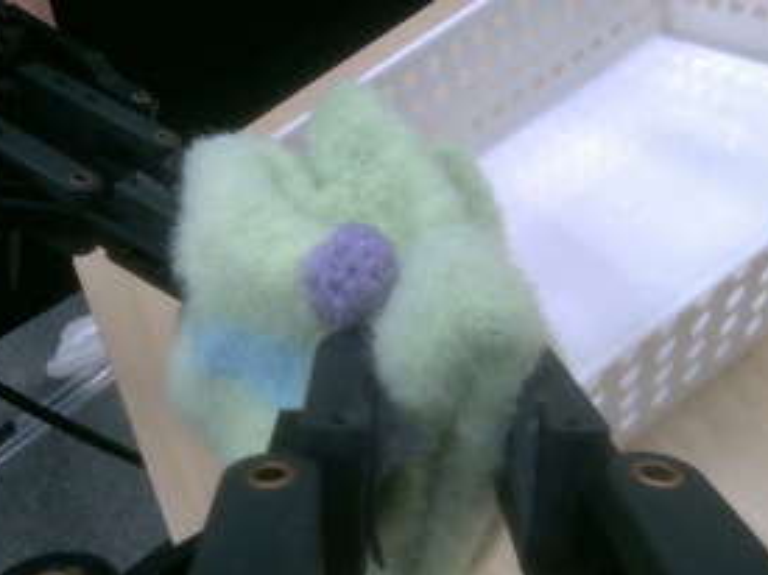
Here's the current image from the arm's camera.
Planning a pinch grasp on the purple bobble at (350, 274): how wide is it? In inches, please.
0.6 in
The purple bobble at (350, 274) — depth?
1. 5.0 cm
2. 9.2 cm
2
